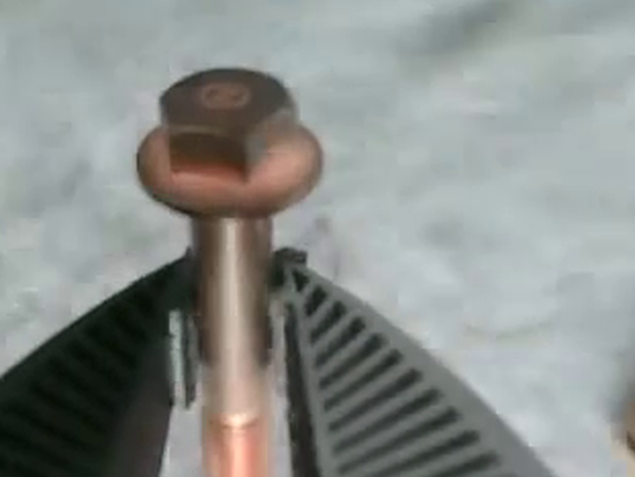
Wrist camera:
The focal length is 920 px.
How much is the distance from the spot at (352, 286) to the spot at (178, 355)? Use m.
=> 0.119 m
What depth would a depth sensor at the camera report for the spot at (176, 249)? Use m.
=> 0.222 m
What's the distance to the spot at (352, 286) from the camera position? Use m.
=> 0.237 m
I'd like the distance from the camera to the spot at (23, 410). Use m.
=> 0.100 m
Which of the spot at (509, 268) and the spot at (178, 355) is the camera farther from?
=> the spot at (509, 268)
